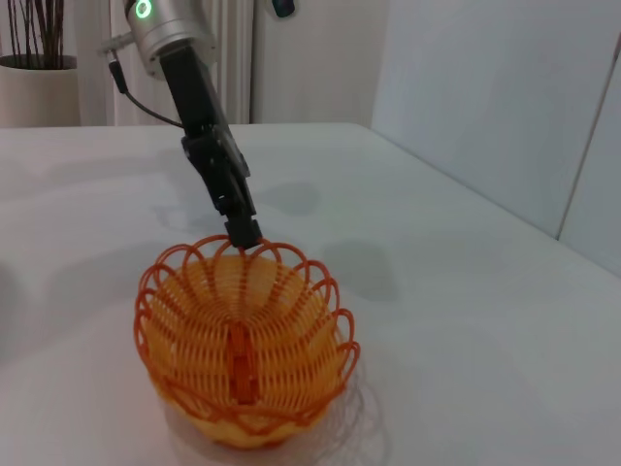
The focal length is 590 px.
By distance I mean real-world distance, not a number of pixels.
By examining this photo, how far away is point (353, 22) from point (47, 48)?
152.3 cm

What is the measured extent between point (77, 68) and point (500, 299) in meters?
2.06

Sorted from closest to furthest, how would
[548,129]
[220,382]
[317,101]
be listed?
[220,382]
[548,129]
[317,101]

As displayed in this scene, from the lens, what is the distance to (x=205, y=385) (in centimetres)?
34.6

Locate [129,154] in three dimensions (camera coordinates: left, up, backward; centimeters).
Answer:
(22.6, 9.6, -71.3)

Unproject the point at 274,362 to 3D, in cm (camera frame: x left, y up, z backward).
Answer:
(2.7, -8.2, -37.5)

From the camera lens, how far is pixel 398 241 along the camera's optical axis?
0.56 metres

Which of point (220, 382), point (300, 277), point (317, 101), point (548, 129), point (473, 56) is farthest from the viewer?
point (317, 101)

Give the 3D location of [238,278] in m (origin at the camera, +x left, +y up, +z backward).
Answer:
(0.058, -0.033, -0.433)

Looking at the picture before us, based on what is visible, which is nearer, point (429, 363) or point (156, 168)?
point (429, 363)

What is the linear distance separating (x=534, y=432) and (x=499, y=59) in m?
0.46

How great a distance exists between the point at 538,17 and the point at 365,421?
1.554 ft

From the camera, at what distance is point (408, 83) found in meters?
0.83

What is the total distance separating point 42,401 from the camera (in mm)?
330

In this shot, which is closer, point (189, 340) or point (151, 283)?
point (189, 340)

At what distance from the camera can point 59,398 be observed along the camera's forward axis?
0.33 metres

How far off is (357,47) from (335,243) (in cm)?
87.3

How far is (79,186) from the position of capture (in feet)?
2.00

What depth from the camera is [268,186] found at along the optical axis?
66.1 centimetres

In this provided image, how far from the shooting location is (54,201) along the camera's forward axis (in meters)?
0.57

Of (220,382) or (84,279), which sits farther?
(84,279)

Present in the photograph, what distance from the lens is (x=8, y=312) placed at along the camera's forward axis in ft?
1.32

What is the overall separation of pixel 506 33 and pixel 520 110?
3.44 inches
